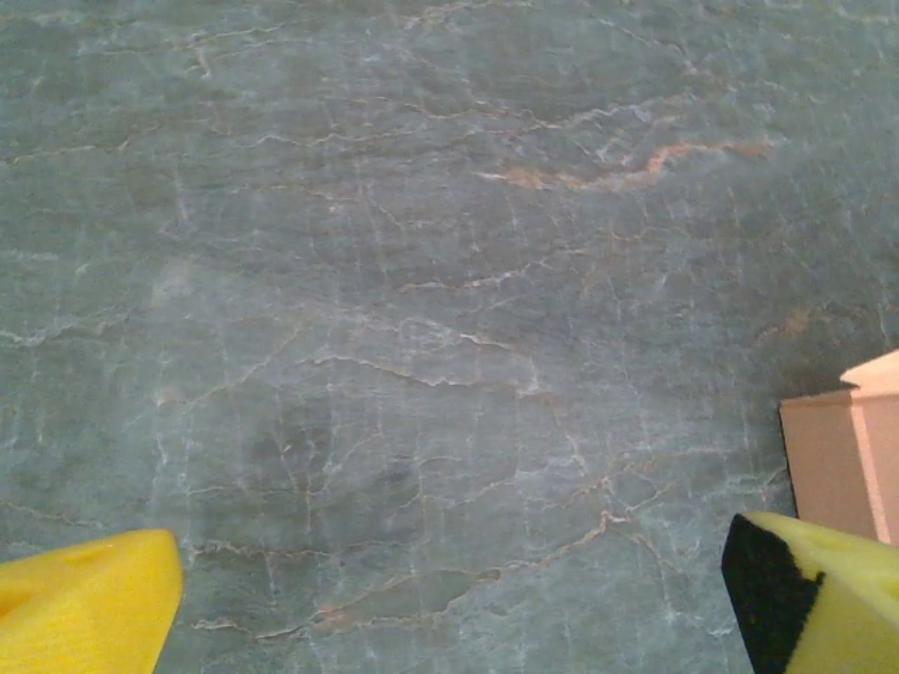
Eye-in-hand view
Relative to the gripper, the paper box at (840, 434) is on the right.
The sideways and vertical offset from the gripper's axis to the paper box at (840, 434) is 17.5cm right and 7.3cm down.
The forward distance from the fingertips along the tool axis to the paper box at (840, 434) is 13.5cm.
